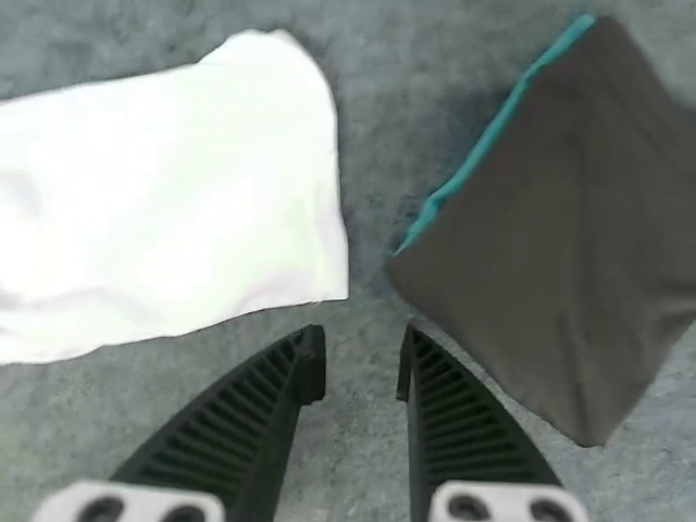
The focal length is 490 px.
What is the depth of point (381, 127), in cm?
26.4
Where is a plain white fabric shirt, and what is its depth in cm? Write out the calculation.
Location: (170, 201)
Endpoints: (134, 78), (187, 331)
Size in the image = sqrt((187 - 134)^2 + (331 - 78)^2) = 258 px
Physical size ≈ 13.2 cm
Distance = focal length * physical size / size in the image = 490 * 13.2 / 258 = 25.1 cm
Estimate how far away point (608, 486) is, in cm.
30.8
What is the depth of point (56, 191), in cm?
24.7
